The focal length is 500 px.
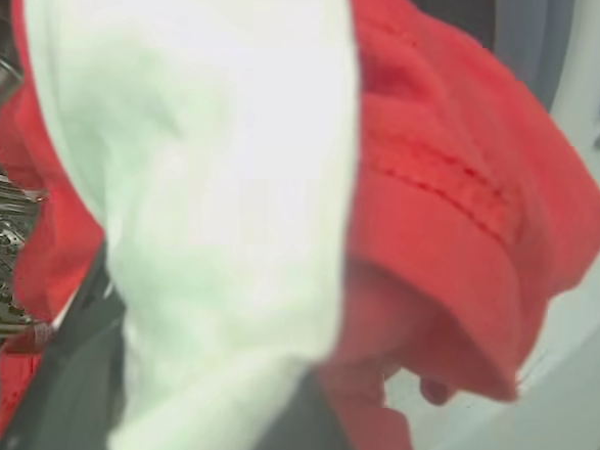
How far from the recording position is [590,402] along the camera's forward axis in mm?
343

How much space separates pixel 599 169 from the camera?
24.0 centimetres

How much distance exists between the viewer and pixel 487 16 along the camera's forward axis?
0.592ft

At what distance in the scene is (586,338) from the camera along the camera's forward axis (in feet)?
0.931

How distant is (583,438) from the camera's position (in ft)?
1.260

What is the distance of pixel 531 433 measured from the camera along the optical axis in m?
0.347

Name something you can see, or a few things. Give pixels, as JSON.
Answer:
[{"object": "clothes", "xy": [197, 190]}]
